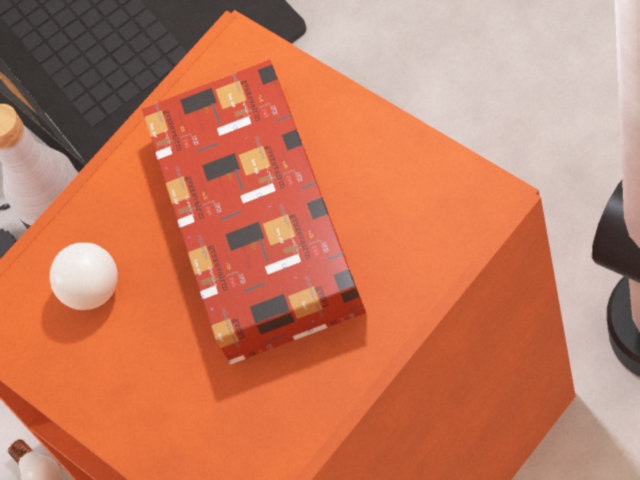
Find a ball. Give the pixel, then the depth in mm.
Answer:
(83,276), 1084 mm

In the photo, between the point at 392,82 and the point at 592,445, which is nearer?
the point at 592,445

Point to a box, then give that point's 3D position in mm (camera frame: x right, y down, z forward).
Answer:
(251, 213), at (-43, -17, 1083)

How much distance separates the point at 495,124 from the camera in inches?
59.20

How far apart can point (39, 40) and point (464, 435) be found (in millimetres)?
643

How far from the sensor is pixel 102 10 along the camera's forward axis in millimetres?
1631

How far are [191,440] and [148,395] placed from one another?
0.043 metres

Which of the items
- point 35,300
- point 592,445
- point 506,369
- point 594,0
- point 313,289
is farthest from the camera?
point 594,0

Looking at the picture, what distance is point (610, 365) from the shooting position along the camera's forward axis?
54.27 inches

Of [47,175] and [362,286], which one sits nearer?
[362,286]

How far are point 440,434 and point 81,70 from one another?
60.1 cm

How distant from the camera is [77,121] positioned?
157.8cm

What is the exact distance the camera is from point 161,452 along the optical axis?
1061 mm

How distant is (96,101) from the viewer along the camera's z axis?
1.584 metres

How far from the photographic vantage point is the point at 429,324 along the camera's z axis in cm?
106.5

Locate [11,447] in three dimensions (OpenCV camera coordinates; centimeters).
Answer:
(-25.3, 17.0, 142.5)

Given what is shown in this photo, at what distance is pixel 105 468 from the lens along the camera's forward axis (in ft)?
4.062

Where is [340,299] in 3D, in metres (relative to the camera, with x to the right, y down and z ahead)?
(0.012, 0.036, 1.052)

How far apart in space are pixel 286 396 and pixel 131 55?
61.9 cm
